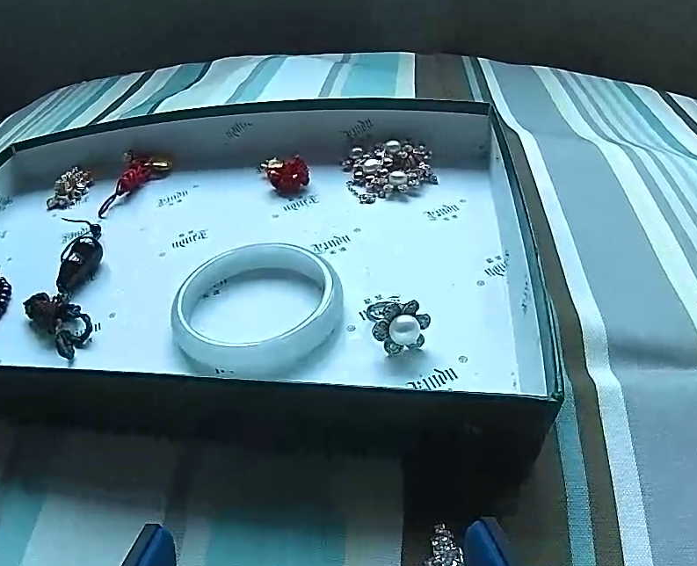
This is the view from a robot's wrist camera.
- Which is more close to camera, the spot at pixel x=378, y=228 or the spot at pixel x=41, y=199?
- The spot at pixel x=378, y=228 is nearer.
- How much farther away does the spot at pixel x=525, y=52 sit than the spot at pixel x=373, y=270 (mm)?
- Depth difference is 495 millimeters.
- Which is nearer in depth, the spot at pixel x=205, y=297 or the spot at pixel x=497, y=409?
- That would be the spot at pixel x=497, y=409.
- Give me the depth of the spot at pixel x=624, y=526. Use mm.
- 138 millimeters, roughly.
